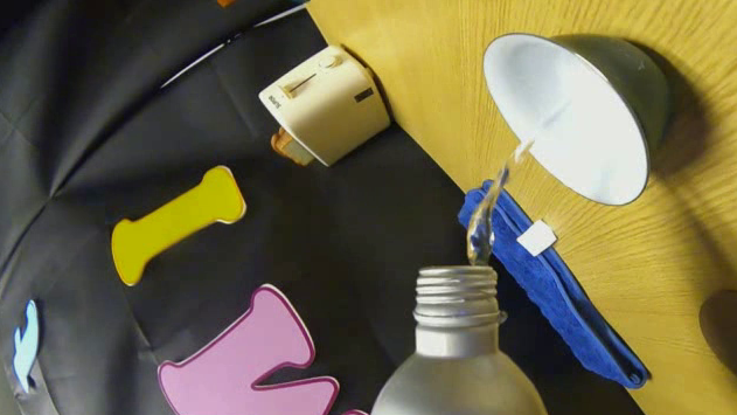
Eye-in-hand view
Between the point at (473, 407) and the point at (243, 167), the lens is nearest to the point at (473, 407).
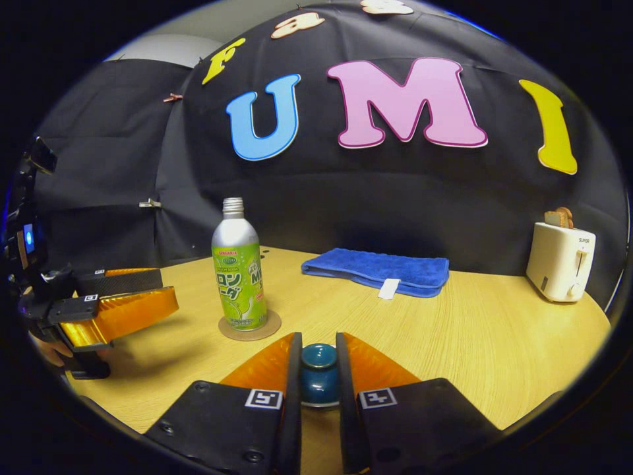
Between the point at (289, 271) and the point at (481, 150), the lens is nearest to the point at (481, 150).
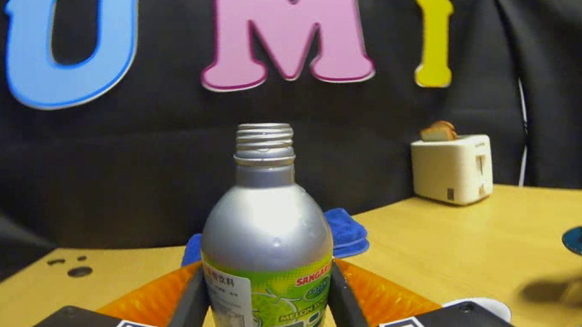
Between the point at (362, 312) and the point at (325, 102), the lens is nearest to the point at (362, 312).
